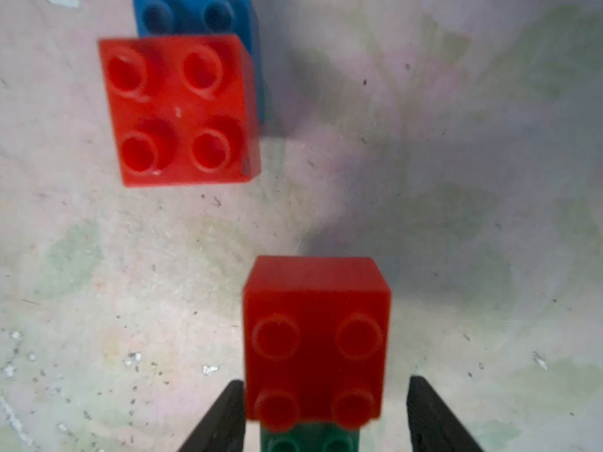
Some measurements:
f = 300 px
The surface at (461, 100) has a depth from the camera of 10.7cm.
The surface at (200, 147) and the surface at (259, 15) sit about 5.9cm from each other.
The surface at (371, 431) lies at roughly 14.3cm from the camera.
